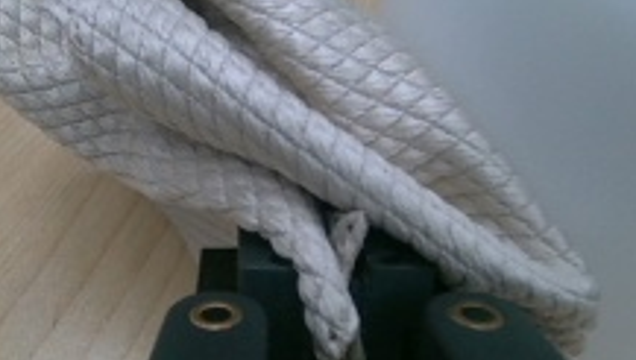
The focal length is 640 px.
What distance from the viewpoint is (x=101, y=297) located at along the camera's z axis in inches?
5.92

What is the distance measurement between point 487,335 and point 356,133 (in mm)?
31

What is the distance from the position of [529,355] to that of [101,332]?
0.110 metres

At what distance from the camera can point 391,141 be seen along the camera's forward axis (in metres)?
0.086

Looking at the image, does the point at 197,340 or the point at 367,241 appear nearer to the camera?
the point at 197,340

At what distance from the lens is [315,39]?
0.084m

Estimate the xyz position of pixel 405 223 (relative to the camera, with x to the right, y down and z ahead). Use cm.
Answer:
(1.1, 0.6, 8.5)

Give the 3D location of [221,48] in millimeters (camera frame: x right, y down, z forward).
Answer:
(-13, -17, 82)

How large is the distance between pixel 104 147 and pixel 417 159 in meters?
0.045

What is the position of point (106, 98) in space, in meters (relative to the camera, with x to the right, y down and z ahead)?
(-0.030, -0.012, 0.088)

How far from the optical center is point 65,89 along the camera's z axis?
89mm

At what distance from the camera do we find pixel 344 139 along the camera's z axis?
0.277 ft

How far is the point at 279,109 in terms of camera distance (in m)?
0.081

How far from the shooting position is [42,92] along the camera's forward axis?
0.294 ft

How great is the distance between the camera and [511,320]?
7.2 centimetres

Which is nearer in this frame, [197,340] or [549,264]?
[197,340]

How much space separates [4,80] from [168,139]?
0.026m

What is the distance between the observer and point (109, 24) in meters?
0.080
